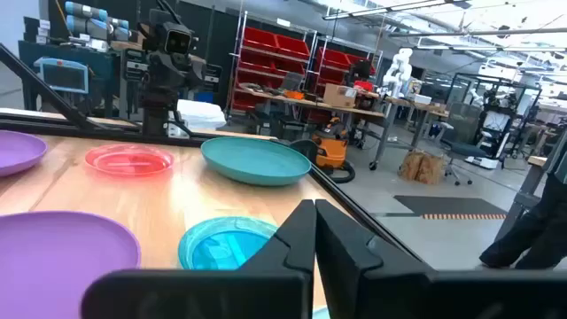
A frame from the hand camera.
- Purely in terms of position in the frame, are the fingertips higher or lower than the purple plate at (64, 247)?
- The fingertips are higher in the frame.
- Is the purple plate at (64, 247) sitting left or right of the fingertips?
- Should be left.
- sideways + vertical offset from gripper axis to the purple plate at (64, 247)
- Shift 25.8 centimetres to the left and 14.6 centimetres down.
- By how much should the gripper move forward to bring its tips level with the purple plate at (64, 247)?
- Around 16.8 centimetres to go.
